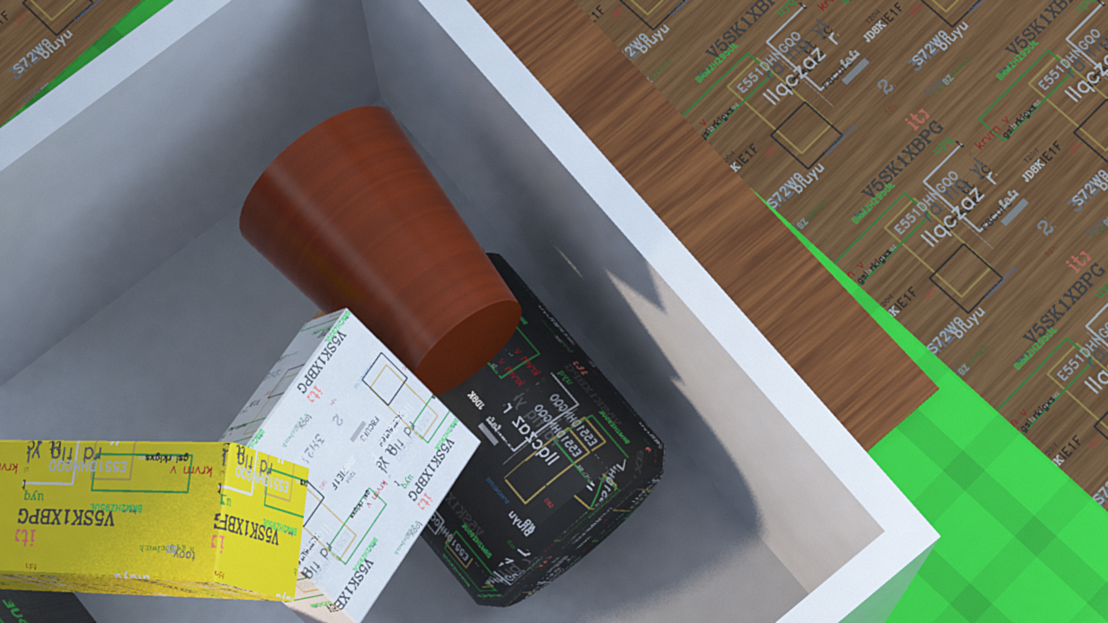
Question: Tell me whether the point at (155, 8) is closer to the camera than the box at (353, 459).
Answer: Nope.

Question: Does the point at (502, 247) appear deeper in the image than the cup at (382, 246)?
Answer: Yep.

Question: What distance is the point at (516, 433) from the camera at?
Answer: 90.3cm, roughly.

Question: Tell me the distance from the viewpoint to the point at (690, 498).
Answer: It's about 98.7cm away.

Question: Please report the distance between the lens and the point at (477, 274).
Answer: Somewhere near 86.6cm.

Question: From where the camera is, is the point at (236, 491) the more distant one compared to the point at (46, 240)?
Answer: Nope.

